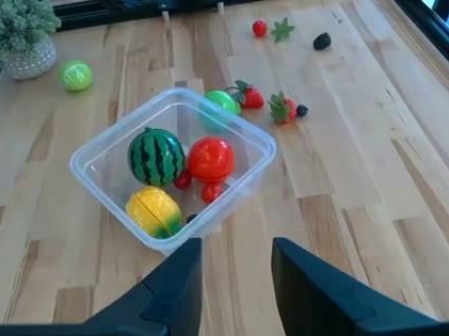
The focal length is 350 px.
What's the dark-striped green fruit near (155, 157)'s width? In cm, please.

6.2 cm

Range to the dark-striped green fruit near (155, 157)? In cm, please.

36.9 cm

